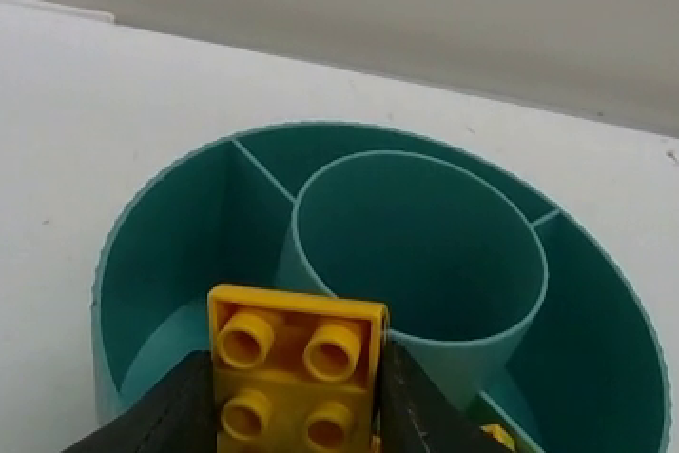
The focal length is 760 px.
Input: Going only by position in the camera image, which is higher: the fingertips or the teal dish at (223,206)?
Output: In the camera image, the teal dish at (223,206) appears higher than the fingertips.
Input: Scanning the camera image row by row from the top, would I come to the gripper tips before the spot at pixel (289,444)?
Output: Yes.
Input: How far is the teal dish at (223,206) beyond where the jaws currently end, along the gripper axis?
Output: 8.9 cm ahead.
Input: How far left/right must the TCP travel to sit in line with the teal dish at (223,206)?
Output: Roughly 2.7 cm to the left for the teal dish at (223,206).
